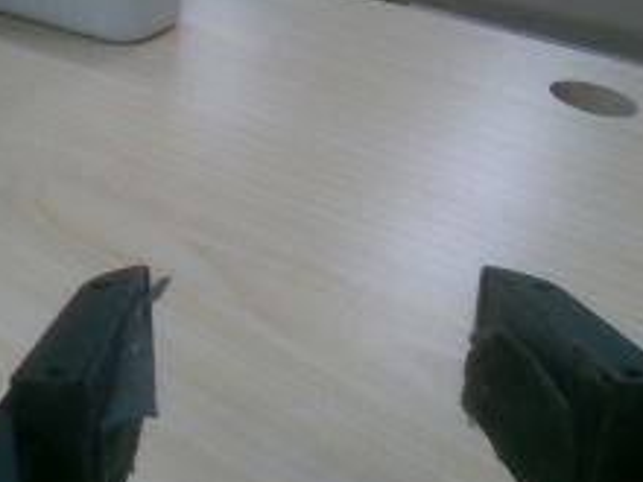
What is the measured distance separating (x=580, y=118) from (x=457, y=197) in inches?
4.90

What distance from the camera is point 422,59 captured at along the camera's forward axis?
1.324ft

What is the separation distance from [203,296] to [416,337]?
69 mm

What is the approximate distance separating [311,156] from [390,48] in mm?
158

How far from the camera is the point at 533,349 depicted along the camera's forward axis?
8.7 cm

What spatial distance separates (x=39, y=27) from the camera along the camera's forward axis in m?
0.366

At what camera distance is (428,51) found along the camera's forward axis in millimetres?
418

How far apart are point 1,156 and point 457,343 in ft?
0.633

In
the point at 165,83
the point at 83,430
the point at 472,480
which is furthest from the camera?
the point at 165,83

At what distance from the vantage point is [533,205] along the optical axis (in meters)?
0.280

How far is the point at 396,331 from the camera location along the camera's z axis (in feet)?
0.671

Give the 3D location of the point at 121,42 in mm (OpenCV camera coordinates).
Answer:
(-116, -115, 362)

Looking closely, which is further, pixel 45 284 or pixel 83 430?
pixel 45 284

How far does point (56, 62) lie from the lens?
1.083 feet

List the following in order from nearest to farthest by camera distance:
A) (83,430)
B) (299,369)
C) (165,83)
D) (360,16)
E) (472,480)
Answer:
(83,430)
(472,480)
(299,369)
(165,83)
(360,16)

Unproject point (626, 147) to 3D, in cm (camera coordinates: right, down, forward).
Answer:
(15.2, -4.6, 33.8)

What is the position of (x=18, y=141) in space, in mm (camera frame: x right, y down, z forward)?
(-130, -43, 263)

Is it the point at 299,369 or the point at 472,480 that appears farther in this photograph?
the point at 299,369

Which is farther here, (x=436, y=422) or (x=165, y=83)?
(x=165, y=83)

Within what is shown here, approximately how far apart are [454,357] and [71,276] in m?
0.125

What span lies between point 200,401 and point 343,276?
74 mm

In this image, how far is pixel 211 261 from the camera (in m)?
0.219

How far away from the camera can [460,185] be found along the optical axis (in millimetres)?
285
